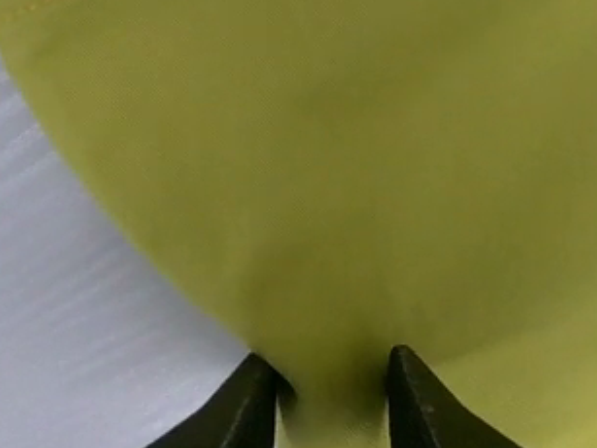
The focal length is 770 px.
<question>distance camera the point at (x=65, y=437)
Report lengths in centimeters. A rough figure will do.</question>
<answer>16 cm.</answer>
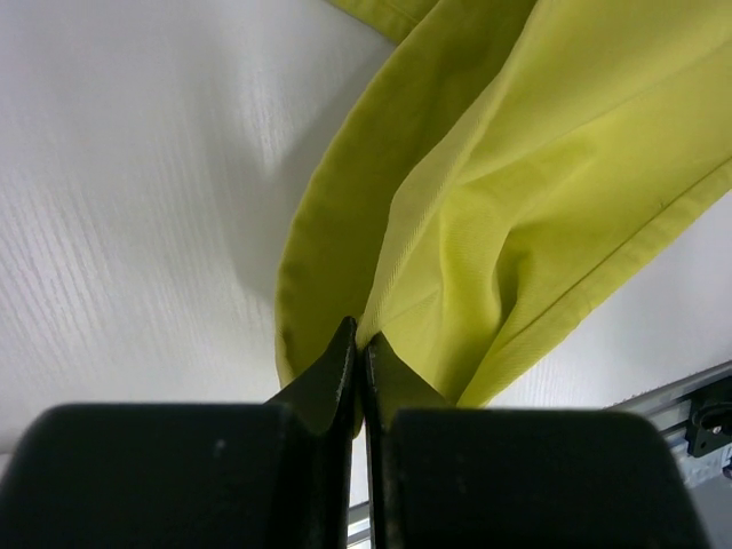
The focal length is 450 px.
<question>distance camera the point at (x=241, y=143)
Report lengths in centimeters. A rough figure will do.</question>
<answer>19 cm.</answer>
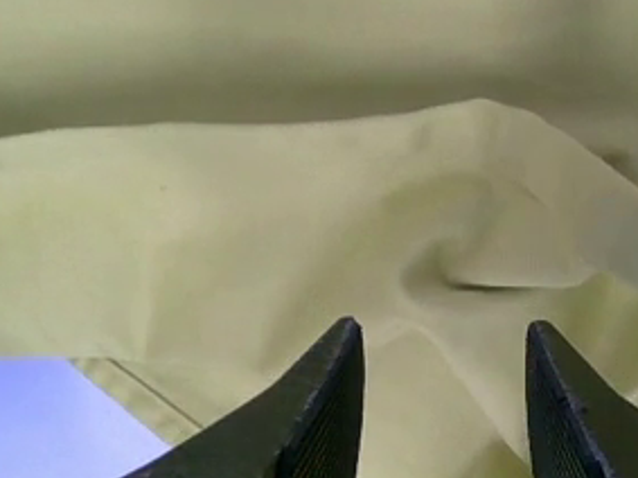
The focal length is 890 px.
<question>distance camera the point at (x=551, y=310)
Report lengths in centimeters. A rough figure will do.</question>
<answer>22 cm.</answer>
